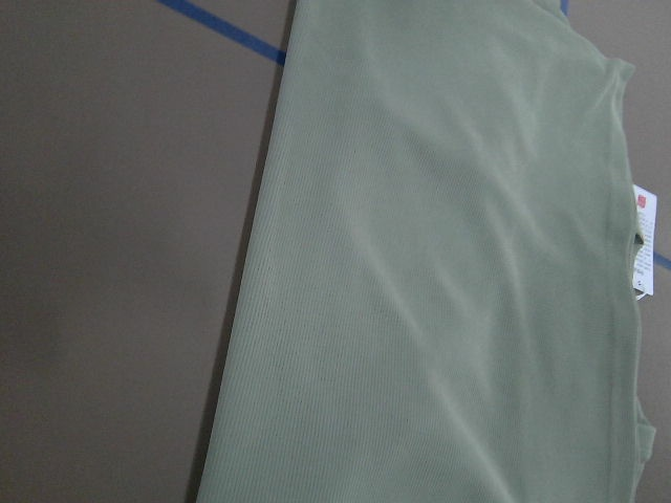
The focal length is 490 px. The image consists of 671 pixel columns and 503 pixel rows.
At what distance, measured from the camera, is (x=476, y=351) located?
32.4cm

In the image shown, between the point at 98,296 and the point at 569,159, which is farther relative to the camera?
the point at 569,159

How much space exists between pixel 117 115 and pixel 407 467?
0.822ft

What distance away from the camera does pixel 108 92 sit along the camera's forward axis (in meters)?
0.25

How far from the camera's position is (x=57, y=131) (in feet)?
0.77

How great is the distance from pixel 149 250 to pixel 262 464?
12.3 cm

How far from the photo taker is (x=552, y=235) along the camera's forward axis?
374mm

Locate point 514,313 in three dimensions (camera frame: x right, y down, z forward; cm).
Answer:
(12.6, 4.2, 34.4)

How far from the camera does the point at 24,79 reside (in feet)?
0.76

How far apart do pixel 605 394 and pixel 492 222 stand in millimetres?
159

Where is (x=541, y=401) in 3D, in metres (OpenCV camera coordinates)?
(0.145, 0.104, 0.344)

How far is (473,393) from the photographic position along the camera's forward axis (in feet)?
1.04

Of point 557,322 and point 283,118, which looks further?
point 557,322

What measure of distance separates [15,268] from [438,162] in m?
0.25

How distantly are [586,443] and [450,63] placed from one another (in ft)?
0.96

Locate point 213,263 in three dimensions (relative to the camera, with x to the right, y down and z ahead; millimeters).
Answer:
(-65, 5, 258)

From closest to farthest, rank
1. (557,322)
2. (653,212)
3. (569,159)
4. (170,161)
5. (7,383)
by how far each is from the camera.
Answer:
(7,383) < (170,161) < (557,322) < (569,159) < (653,212)

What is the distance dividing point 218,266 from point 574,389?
274mm

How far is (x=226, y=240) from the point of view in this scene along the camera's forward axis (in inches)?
10.34

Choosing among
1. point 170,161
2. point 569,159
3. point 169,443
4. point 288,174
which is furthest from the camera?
point 569,159

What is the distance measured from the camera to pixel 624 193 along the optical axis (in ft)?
1.37

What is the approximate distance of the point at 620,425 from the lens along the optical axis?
1.204ft

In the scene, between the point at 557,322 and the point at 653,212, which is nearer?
the point at 557,322
